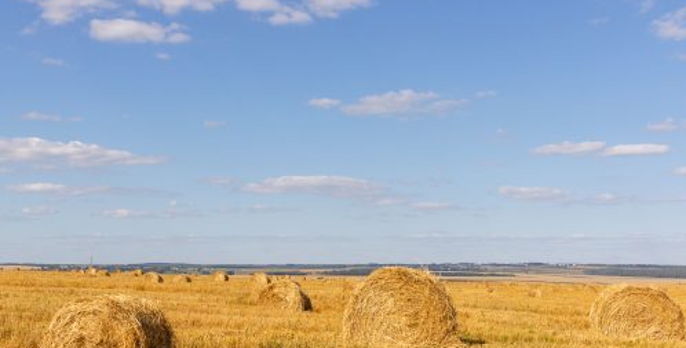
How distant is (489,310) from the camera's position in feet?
89.4

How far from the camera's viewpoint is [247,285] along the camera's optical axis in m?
39.1

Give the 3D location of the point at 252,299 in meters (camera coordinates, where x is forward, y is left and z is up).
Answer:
(26.79, 2.84, -3.95)

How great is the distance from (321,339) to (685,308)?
69.7 ft

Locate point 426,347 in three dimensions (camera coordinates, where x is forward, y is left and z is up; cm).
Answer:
(1666, -162, -339)

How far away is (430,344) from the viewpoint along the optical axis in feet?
55.5

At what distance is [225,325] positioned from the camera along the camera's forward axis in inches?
715

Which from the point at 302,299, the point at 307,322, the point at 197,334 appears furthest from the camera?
the point at 302,299

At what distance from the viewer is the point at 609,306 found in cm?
2183

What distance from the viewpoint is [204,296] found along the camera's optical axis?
28.8m

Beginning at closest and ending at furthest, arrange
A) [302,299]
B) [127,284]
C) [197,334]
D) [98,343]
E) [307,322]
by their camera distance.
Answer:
[98,343], [197,334], [307,322], [302,299], [127,284]

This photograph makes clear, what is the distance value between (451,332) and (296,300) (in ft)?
30.7

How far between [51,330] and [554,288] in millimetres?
43635

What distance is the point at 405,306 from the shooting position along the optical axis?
17.4 meters

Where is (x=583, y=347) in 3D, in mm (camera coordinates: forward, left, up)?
(16631, -4650, -3363)

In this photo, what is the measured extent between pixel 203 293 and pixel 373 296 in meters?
15.3

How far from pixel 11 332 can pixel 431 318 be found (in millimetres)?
7994

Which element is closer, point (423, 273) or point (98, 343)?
point (98, 343)

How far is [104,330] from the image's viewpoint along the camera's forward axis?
1195cm

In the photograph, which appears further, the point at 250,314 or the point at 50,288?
the point at 50,288

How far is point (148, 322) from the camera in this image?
12.3 metres

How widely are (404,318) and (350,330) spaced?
1.20 metres

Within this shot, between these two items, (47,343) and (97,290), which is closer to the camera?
(47,343)
